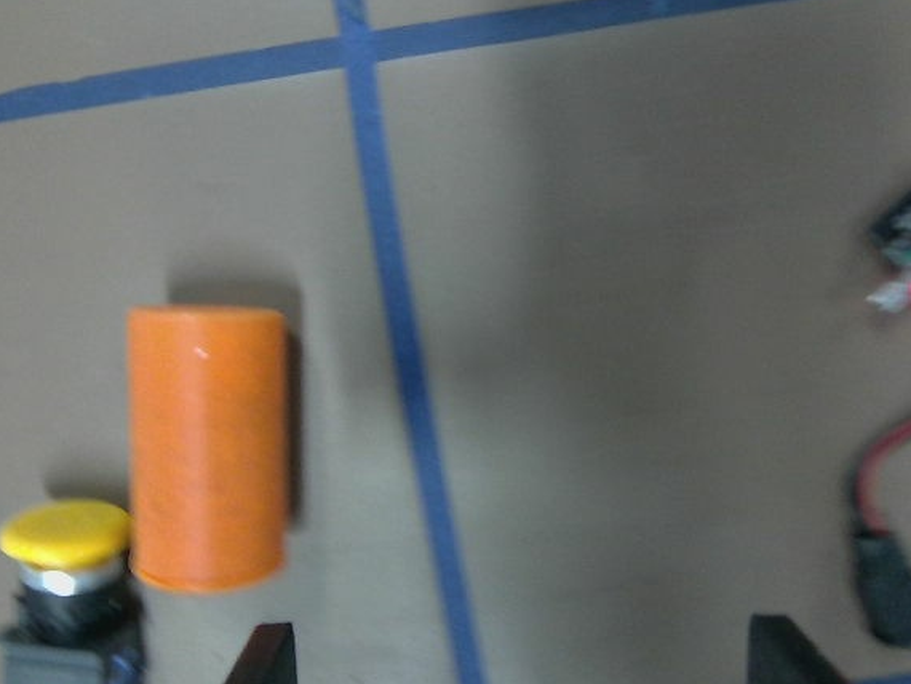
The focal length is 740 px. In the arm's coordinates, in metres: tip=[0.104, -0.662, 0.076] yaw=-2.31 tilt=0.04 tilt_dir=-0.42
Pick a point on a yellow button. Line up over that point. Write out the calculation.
Yellow button: pixel (64, 534)
Spot straight below the gripper: (500, 522)
Error right in the image ≈ -0.141 m
Error up in the image ≈ 0.002 m
Image right, in the arm's axes = (cos(yaw), sin(yaw)) = (cos(-2.31), sin(-2.31)) = (-0.674, -0.739)
Image up, in the arm's axes = (-sin(yaw), cos(yaw)) = (0.739, -0.674)
Move = error right × image right + error up × image up = -0.141 × (-0.674, -0.739) + 0.002 × (0.739, -0.674) = (0.097, 0.103) m
Target = tip + move = (0.104, -0.662) + (0.097, 0.103) = (0.201, -0.559) m
Distance to move = √(0.097² + 0.103²) = 0.141 m
Lined up before moving (within 0.02 m)? 0.141 ≥ 0.02, so no
